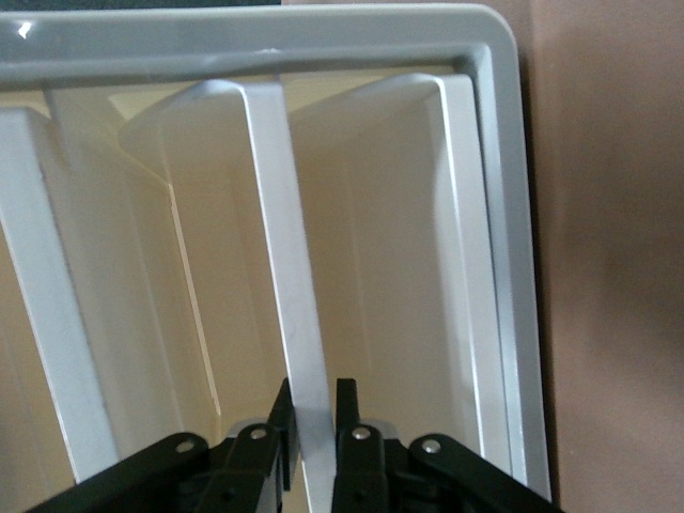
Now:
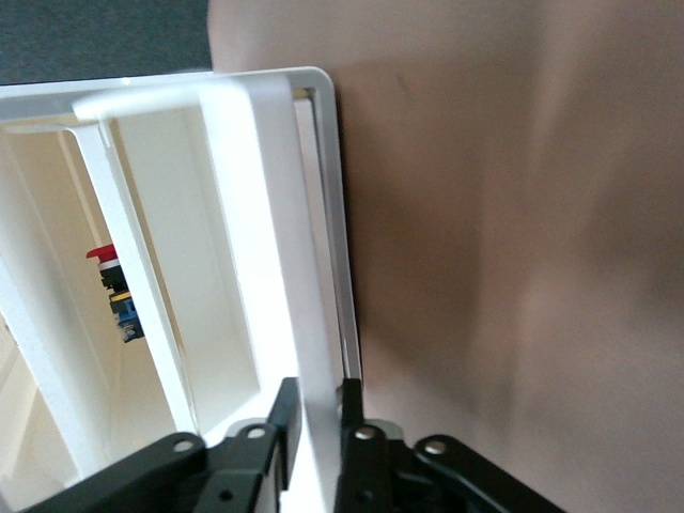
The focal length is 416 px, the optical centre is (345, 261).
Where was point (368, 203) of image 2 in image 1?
[620, 278]
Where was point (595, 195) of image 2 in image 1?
out of view
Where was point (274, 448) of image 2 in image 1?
on the gripper
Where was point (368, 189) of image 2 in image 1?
[622, 245]
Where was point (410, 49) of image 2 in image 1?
out of view
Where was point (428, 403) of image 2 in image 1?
out of view
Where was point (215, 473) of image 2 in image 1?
on the gripper
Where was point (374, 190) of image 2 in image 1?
[652, 244]
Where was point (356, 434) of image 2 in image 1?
on the gripper
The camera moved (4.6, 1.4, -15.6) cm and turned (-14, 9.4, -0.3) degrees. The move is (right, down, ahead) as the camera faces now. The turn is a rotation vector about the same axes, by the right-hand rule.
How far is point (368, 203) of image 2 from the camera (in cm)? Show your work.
Same point in image 1: (620, 278)
Lens distortion: small
Corrected for the turn = (620, 278) rotated by (14, -9.4, 0.3) degrees = (535, 179)
Shift in x = 535 − 368 = 167 px
Pixels from centre = 535 − 345 = 190 px
Depth = (focal length × move right − pixels from centre × move ahead) / shift = (416 × 4.6 − 190 × (-15.6)) / 167 = (1913.6 − (-2964)) / 167 = 4877.6 / 167 = 29.2 cm
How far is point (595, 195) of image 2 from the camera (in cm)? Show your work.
Same point in image 1: out of view, so can't triangulate
Depth by eye ≈ 13.8 cm
